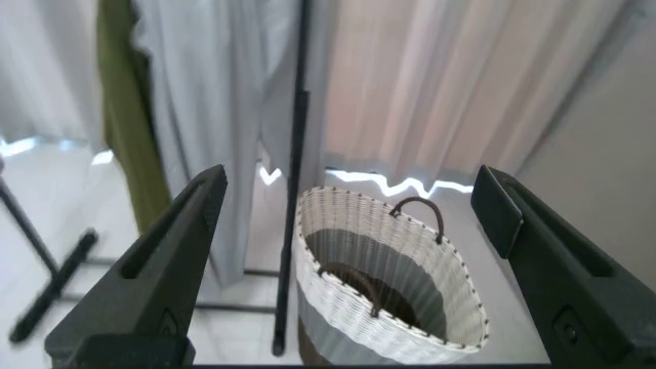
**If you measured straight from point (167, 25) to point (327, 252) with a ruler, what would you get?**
0.74m

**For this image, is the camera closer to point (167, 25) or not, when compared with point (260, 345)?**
yep

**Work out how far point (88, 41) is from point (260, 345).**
1.33m

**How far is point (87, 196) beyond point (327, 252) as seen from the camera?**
0.34m

